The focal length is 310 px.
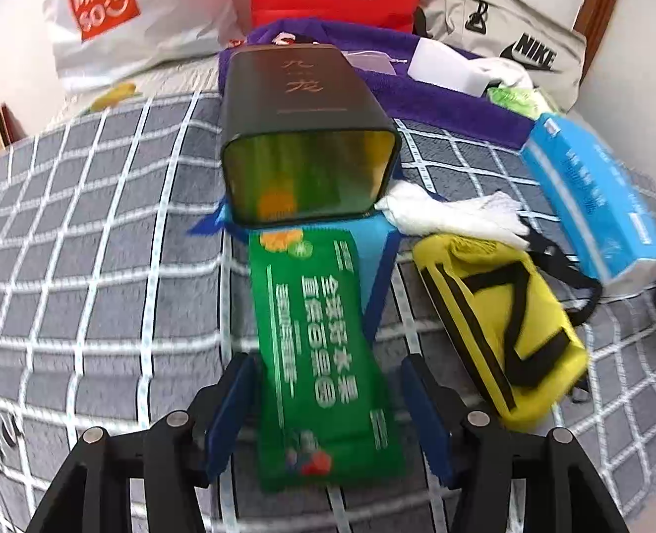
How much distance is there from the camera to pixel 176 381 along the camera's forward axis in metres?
0.11

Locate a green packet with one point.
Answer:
[323,348]

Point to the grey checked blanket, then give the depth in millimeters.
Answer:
(84, 284), 130 millimeters

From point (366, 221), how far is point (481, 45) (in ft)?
1.28

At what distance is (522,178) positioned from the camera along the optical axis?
0.22 meters

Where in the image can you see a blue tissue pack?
(590, 205)

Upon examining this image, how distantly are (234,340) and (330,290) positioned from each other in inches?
1.86

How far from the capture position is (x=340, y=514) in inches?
3.50

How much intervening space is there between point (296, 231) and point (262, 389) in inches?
3.05

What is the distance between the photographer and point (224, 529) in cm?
7.8

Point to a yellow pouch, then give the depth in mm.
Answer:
[502, 328], 119 mm

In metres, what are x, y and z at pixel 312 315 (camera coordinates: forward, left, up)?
(0.126, 0.007, -0.020)

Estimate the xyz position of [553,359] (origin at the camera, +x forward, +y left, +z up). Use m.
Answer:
(0.108, -0.105, -0.042)

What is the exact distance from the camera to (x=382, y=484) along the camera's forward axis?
99mm

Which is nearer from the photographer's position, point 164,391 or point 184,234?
point 164,391

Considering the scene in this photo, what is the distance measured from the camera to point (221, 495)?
86mm

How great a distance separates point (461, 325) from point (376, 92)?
186 millimetres

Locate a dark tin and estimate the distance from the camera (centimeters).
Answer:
[303, 135], 11.5 centimeters

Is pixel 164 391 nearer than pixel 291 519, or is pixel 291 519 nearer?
pixel 291 519

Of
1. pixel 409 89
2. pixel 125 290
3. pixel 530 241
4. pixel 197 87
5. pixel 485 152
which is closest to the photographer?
pixel 125 290

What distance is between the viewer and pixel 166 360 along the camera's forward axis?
0.11m

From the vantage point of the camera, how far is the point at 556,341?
119mm
